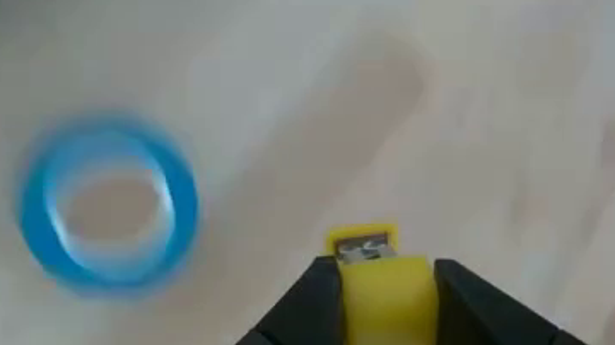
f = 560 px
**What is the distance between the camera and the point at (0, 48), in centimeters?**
21.4

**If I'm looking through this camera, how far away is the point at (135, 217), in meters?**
0.230

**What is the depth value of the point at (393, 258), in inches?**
4.1

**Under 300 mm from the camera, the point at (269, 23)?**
Yes

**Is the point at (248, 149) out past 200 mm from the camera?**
Yes

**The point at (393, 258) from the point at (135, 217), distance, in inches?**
6.1

